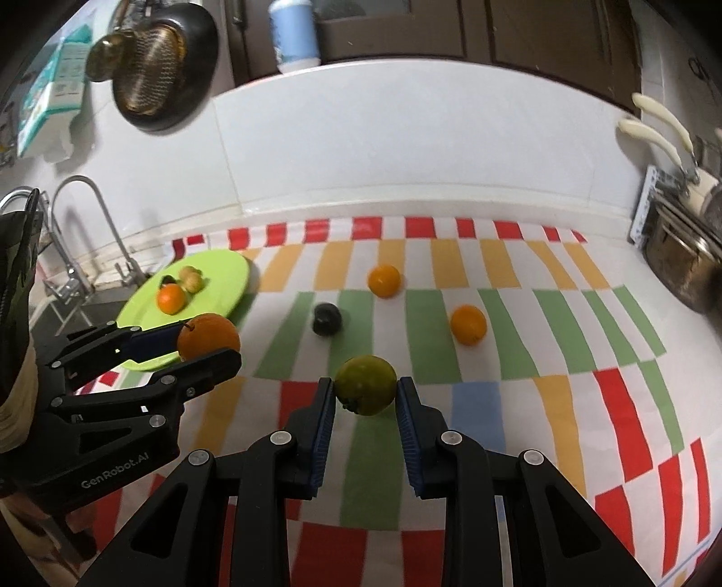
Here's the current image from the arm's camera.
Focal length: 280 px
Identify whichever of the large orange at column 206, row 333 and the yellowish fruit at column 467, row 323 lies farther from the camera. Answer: the yellowish fruit
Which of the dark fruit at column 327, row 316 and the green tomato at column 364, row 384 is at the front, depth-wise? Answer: the green tomato
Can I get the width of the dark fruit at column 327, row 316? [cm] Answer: ~2.5 centimetres
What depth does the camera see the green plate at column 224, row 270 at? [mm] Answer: ~334 millimetres
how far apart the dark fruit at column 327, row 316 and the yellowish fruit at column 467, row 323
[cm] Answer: ~11.9 centimetres
